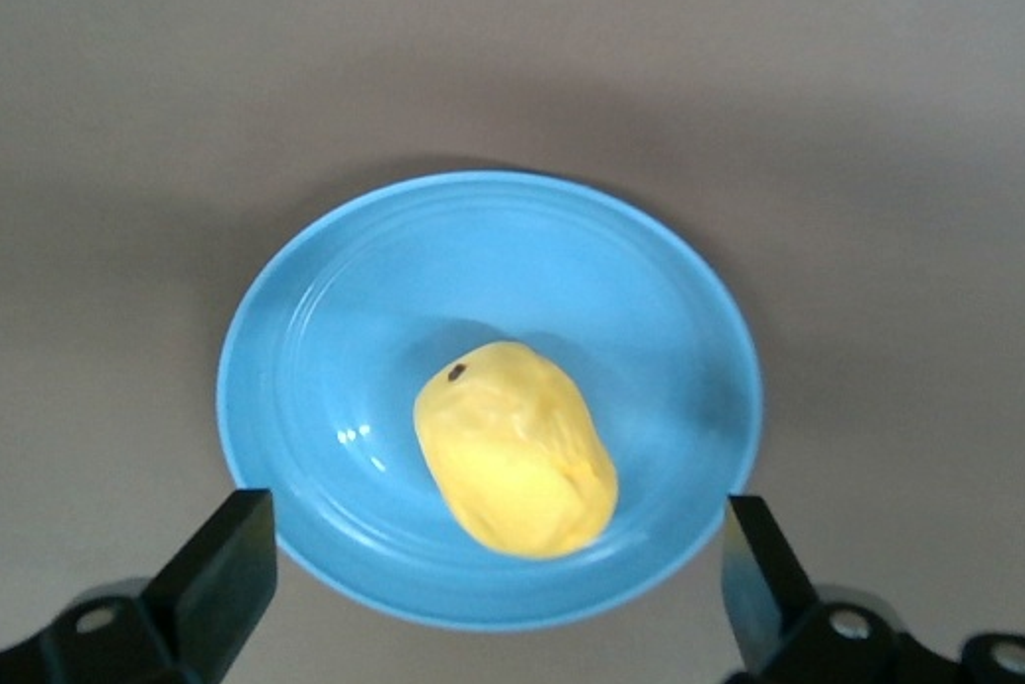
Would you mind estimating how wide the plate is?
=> I'd estimate 7.7 inches.
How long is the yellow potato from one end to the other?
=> Around 3.2 inches long.
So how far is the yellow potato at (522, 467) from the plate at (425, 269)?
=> My estimate is 3.1 inches.
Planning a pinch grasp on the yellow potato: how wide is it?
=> roughly 2.3 inches
